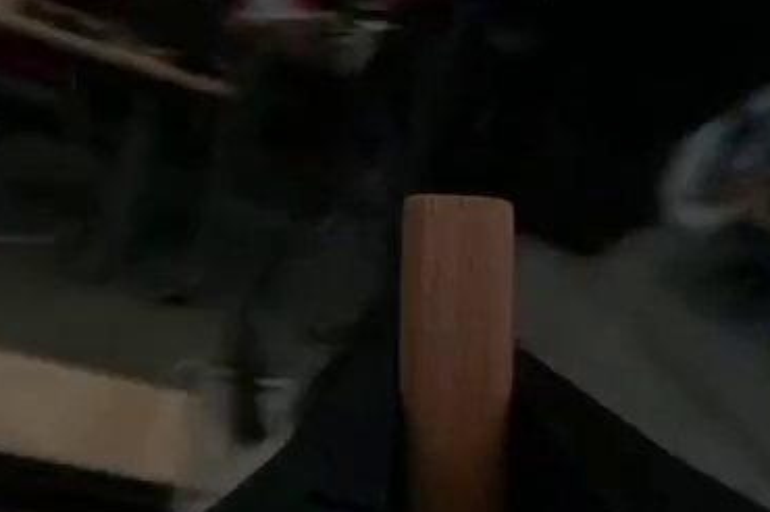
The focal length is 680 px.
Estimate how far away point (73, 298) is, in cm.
203.5
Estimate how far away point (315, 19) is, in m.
2.12
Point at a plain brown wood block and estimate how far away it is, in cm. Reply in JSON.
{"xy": [454, 369], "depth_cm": 8.6}
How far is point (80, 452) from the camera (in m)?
0.35
